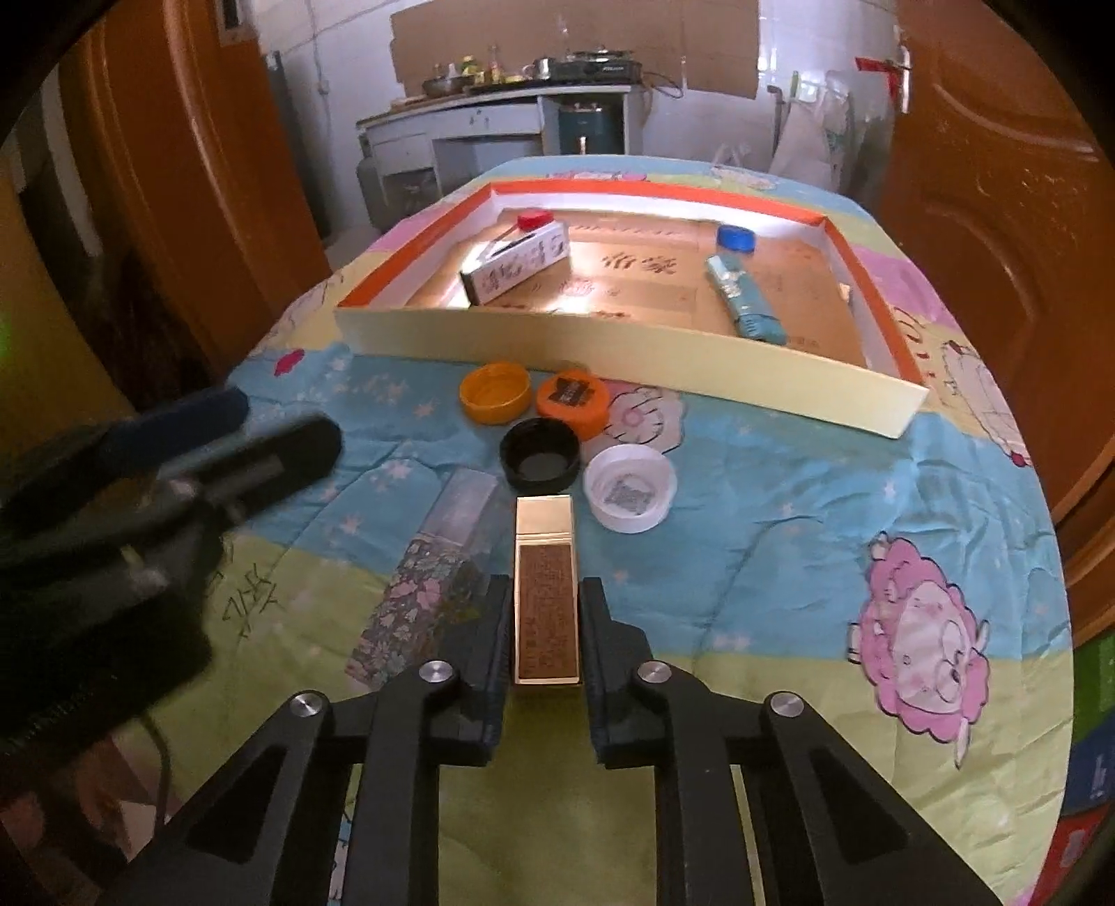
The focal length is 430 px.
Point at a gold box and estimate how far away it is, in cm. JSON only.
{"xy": [548, 643], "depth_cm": 10.4}
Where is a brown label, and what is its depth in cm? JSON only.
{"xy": [548, 596], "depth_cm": 11.3}
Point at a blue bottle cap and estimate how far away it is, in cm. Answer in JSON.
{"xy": [729, 237], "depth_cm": 25.7}
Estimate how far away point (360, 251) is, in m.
1.991
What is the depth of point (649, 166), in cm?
44.5
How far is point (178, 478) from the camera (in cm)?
6.1
